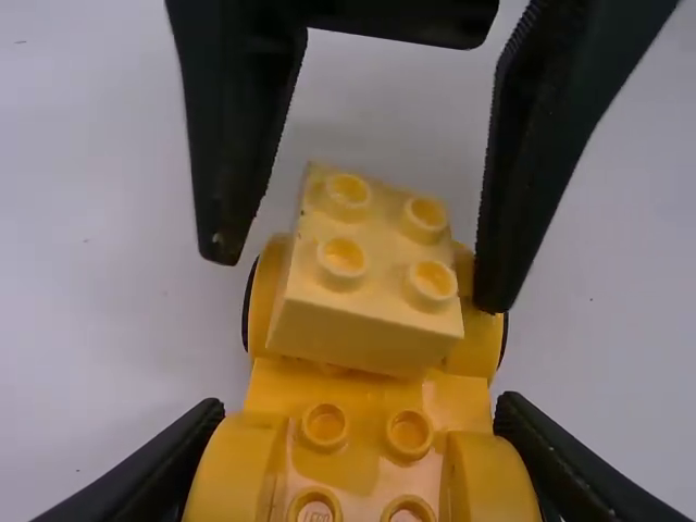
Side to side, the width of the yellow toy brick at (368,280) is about 3 cm.
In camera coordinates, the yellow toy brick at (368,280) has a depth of 8 cm.
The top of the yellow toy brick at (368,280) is 5 cm above the work surface.
